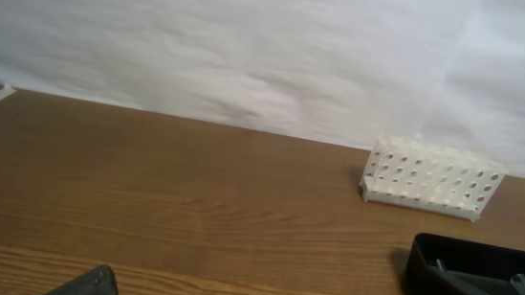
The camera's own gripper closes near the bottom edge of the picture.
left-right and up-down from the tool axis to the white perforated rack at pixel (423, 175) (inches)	8.4 right, then 5.4 down
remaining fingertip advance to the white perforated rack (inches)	13.9
